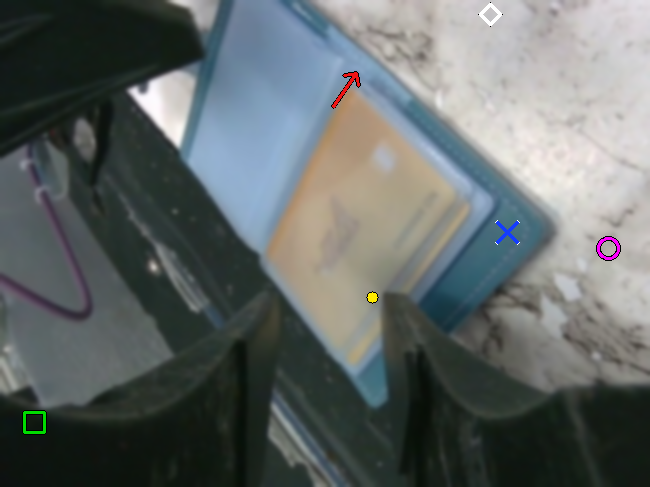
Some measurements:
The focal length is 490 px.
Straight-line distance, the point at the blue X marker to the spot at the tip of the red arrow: 72 mm.
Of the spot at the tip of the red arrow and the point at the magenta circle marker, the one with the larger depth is the spot at the tip of the red arrow.
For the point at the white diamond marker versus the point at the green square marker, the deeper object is the point at the white diamond marker.
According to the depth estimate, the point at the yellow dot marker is 173 mm from the camera.
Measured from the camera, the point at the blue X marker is 133 mm away.
